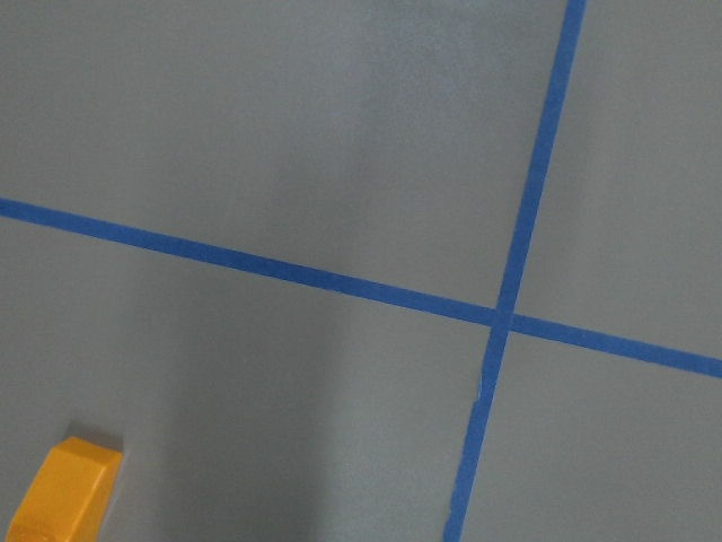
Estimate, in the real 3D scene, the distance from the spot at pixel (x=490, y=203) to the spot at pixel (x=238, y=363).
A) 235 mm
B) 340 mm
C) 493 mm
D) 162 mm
D

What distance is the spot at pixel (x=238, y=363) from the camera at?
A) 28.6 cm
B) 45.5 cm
A

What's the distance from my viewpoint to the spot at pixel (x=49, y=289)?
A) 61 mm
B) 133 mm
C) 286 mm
C

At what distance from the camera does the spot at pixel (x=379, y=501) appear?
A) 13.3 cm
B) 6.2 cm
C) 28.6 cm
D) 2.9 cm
C

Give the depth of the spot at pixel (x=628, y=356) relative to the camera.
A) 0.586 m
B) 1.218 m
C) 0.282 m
C

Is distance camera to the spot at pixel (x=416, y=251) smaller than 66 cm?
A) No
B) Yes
B

